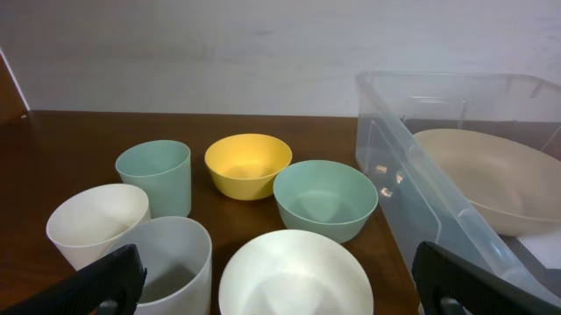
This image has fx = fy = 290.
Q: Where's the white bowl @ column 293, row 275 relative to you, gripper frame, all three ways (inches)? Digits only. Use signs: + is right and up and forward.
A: 0.5, -5.9, 5.0
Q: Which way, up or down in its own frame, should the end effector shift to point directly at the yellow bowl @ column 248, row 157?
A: down
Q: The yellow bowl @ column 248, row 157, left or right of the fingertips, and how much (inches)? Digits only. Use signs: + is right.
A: -2.1
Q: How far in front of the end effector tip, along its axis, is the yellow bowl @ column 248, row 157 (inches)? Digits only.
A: 13.0
